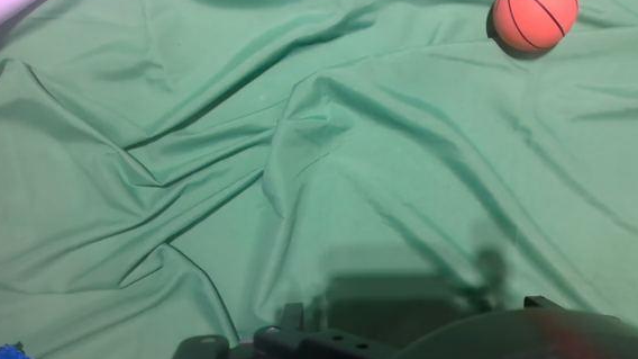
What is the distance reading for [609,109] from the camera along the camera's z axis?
1.376ft

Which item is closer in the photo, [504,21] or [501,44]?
[504,21]

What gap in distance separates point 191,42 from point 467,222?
27.3 centimetres

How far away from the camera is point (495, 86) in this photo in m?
0.420

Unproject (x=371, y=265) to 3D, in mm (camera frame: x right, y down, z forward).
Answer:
(44, 72, 425)

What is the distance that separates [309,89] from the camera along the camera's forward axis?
41.0cm

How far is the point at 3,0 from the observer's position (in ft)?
1.330

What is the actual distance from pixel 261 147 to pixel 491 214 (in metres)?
0.200

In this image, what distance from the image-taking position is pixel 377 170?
1.389 feet

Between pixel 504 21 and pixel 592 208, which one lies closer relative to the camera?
pixel 504 21

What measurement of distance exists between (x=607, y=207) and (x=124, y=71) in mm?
414

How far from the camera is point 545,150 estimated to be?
0.421 metres

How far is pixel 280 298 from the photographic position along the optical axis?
1.396ft

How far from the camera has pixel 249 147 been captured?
1.391 feet

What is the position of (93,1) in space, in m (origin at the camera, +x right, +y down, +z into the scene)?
(-0.184, -0.145, 0.421)

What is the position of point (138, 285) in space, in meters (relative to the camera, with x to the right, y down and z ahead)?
(-0.150, 0.088, 0.424)

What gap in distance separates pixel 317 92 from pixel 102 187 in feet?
0.635

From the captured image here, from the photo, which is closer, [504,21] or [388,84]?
[504,21]

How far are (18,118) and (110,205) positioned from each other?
0.104 meters

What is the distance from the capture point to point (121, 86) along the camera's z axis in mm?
423

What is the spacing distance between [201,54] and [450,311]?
0.974ft
